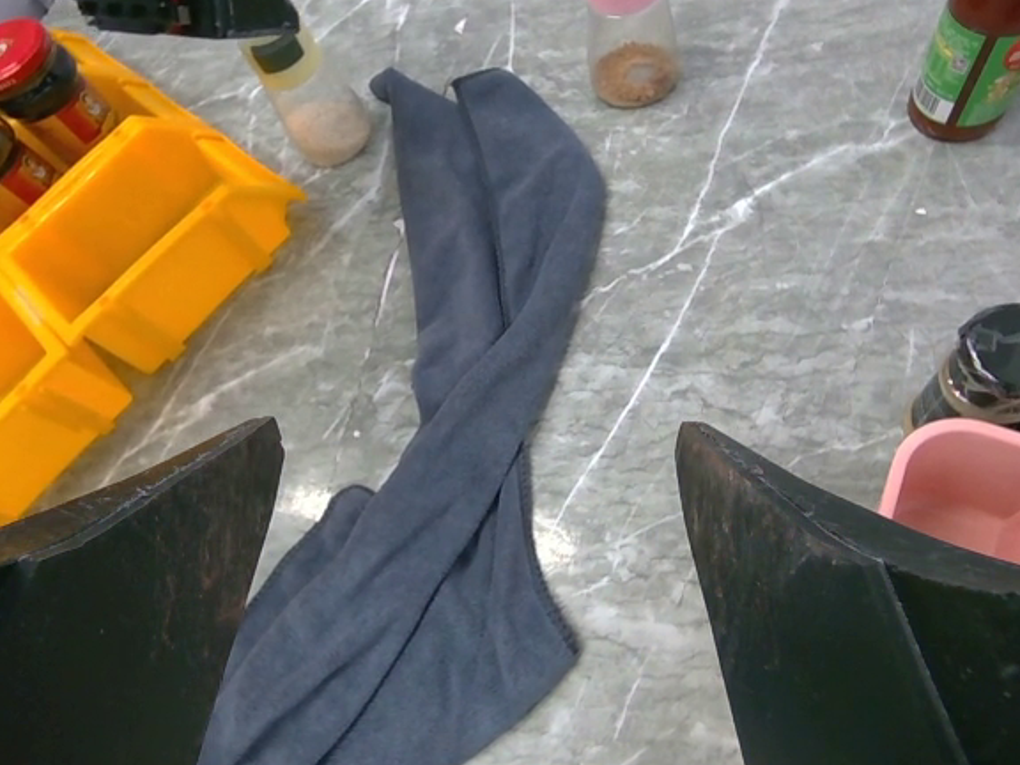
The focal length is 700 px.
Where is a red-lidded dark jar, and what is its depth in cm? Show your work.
Location: (27, 73)
Edges: (11, 117), (71, 57)
Apparent span = √((71 − 11)² + (117 − 57)²) = 85 px
Physical span ≈ 6.0 cm
Distance = focal length × physical span ÷ apparent span = 700 × 6.0 ÷ 85 = 49.4 cm
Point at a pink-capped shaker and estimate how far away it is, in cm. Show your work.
Location: (633, 41)
Edges: (590, 22), (670, 12)
Apparent span = √((670 − 590)² + (22 − 12)²) = 81 px
Physical span ≈ 5.2 cm
Distance = focal length × physical span ÷ apparent span = 700 × 5.2 ÷ 81 = 44.9 cm
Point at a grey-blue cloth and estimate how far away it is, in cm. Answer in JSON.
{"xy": [404, 634], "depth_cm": 36.8}
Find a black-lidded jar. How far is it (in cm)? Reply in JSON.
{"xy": [994, 378], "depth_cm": 26.4}
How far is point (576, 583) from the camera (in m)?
0.37
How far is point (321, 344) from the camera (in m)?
0.48
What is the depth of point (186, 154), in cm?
53.6
